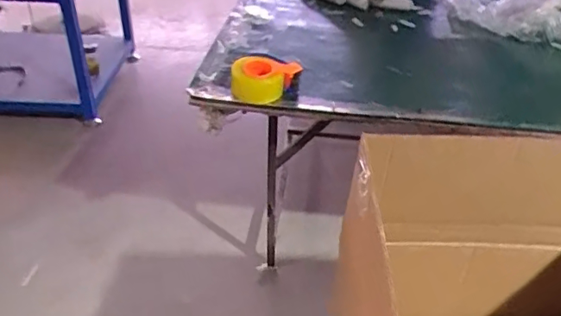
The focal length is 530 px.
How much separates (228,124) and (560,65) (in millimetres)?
1055

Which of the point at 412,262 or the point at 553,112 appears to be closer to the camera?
the point at 412,262

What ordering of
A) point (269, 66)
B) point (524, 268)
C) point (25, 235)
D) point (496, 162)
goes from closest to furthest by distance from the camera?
point (496, 162), point (524, 268), point (269, 66), point (25, 235)

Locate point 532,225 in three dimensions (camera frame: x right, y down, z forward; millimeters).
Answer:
(533, 144, 1116)

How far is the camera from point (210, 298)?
1.658 meters

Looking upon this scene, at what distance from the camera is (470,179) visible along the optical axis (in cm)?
107.3

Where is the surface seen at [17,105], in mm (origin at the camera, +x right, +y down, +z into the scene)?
(-993, -197, 1991)

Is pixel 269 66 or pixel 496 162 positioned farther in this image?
pixel 269 66

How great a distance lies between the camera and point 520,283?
1201 mm

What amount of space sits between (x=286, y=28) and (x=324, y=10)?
13.7 cm

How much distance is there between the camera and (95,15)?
259.7 cm

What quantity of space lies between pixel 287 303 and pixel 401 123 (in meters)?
0.738

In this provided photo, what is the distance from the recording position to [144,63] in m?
2.563

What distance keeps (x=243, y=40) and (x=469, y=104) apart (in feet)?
2.094

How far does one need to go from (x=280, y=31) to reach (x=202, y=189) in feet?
2.294

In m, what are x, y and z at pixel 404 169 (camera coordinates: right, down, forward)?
(0.252, 0.024, 1.070)

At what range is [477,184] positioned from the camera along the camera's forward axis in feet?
3.528

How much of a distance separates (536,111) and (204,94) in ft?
3.657

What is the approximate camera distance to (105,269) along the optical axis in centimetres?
174.0

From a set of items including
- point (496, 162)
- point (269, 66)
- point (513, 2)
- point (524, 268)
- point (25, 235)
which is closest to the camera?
point (496, 162)

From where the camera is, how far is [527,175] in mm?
1048

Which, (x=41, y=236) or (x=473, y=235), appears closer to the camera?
(x=473, y=235)

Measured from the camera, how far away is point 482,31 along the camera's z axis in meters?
1.587
